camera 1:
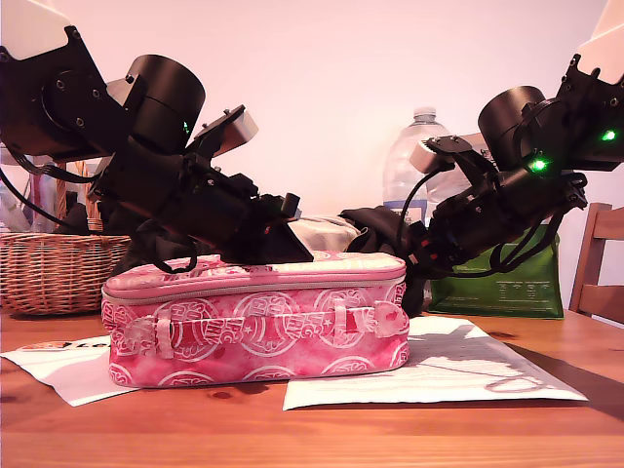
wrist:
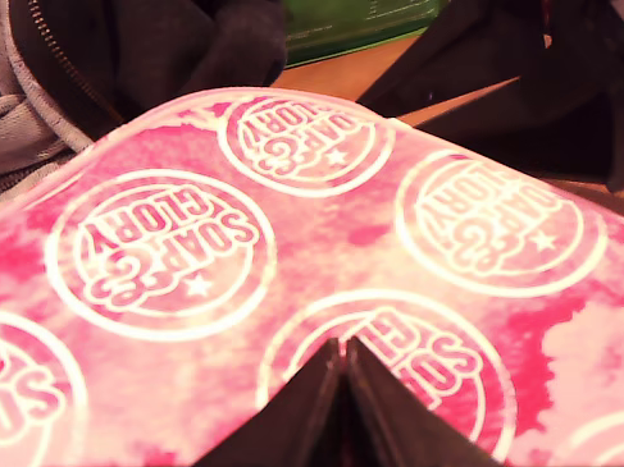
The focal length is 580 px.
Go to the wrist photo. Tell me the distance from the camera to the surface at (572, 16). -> 18.1 cm
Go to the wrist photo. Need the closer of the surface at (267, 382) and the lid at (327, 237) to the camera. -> the surface at (267, 382)
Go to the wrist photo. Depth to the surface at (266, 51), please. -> 28.1 cm
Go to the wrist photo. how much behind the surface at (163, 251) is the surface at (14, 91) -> 12.2 cm
